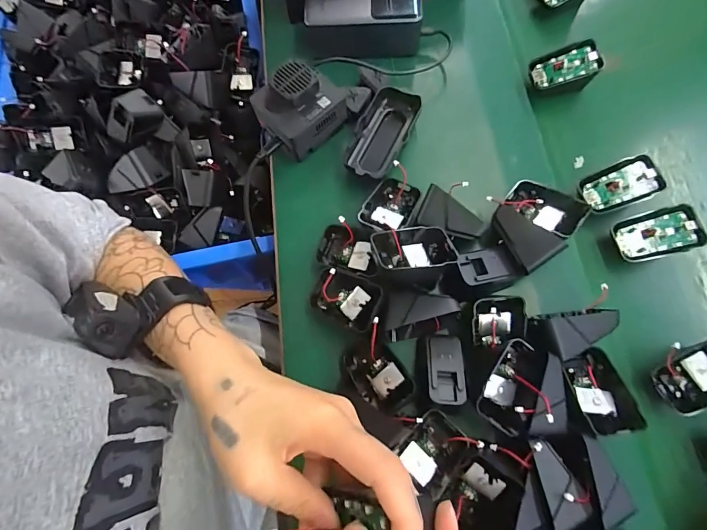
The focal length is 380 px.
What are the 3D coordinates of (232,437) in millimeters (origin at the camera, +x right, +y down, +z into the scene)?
(-65, 92, 202)

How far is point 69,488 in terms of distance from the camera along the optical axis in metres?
0.185

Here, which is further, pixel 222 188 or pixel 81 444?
pixel 222 188

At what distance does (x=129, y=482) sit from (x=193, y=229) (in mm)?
294

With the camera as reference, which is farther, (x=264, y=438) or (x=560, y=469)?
(x=560, y=469)

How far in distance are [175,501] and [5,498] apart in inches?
5.81

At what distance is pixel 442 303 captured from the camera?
313 mm

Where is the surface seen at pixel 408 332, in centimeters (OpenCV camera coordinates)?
(5.1, 6.3, 35.1)

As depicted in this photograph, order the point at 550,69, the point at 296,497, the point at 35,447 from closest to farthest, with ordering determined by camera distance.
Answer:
the point at 35,447, the point at 296,497, the point at 550,69

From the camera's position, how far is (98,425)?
20.0cm

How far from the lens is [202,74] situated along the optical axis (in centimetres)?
41.7

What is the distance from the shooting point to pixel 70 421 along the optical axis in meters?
0.187

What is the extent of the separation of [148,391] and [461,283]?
0.257m

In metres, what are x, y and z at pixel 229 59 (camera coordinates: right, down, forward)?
(-0.156, -0.259, 0.474)

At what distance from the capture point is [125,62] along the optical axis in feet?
1.526

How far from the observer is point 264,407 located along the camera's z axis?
8.13 inches

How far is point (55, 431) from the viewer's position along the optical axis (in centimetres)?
17.8

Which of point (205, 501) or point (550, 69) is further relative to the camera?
point (550, 69)

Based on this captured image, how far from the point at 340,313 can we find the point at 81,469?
0.212 metres

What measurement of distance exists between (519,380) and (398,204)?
196 mm

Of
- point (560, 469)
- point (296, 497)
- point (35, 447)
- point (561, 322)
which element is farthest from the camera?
point (561, 322)

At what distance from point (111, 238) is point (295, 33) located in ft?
1.153

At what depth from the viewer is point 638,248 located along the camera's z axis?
35.8 cm
